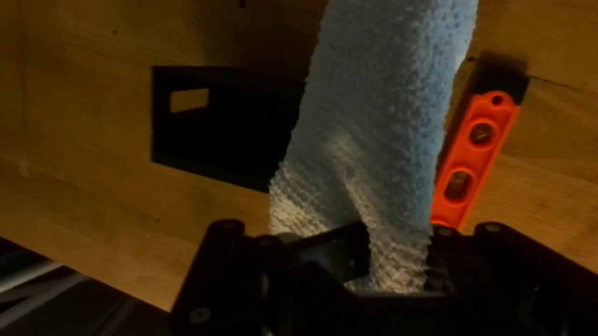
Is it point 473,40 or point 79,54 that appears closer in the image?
point 473,40

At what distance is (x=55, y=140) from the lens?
0.49 metres

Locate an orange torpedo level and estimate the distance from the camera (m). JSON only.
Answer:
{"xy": [474, 157], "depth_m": 0.336}

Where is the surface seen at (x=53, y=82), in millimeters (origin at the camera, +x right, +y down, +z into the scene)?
(-333, -119, 462)

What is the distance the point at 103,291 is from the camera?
1.06 m

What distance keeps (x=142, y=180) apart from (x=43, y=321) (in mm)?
814

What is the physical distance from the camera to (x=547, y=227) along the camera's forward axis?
13.82 inches

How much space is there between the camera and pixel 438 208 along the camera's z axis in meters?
0.36

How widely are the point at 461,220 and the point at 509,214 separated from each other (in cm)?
5.2

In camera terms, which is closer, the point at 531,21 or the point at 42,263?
the point at 531,21

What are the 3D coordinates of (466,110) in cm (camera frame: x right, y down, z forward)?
(15.8, -5.7, 32.5)

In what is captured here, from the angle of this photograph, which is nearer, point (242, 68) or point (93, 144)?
point (242, 68)

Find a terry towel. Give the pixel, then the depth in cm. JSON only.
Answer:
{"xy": [373, 130], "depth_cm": 13.0}

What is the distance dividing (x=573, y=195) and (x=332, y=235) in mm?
330

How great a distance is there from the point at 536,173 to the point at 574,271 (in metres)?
0.28

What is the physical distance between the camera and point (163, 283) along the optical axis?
51.5 centimetres

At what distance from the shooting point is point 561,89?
1.022ft

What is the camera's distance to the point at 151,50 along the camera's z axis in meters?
0.41

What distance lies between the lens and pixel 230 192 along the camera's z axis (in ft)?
1.44
